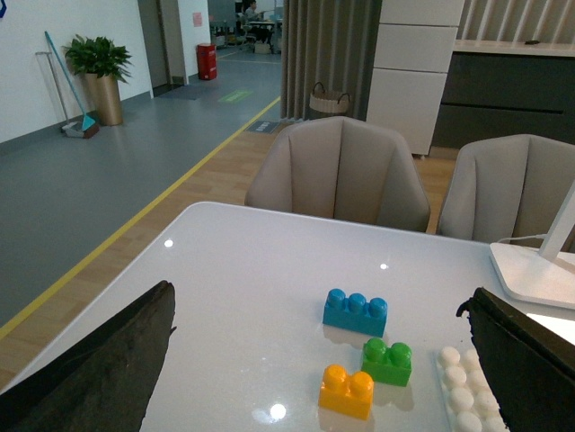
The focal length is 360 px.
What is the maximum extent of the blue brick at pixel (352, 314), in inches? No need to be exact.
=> 4 inches
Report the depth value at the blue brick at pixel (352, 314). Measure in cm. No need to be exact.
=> 54 centimeters
